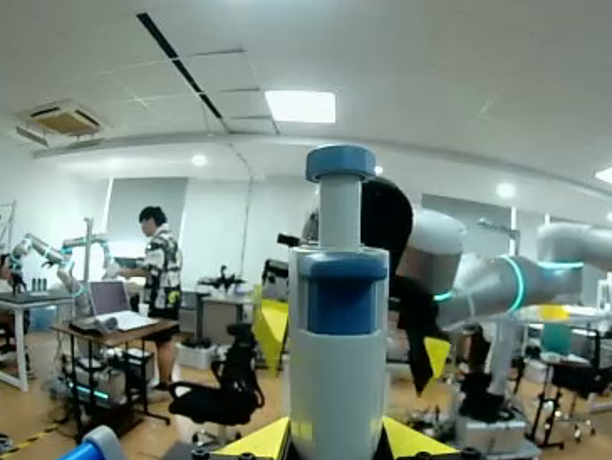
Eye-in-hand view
**Estimate the distance that separates pixel (446, 427) and pixel (468, 148). [m]**
About 2.88 m.

**Pick the farther one: pixel (69, 64) or pixel (104, 160).**
Pixel (104, 160) is more distant.

**Please verify whether the lens is less than 1.6 m from pixel (602, 296). Answer yes or no.**
no

**At what distance from the camera does pixel (468, 148) appear, in m?**
3.58 m, roughly.

**camera to pixel (446, 427) longer than camera to pixel (247, 89)? Answer yes or no.**
no

**Distance from pixel (104, 160) to pixel (247, 89), in m?**
The distance is about 2.86 m.

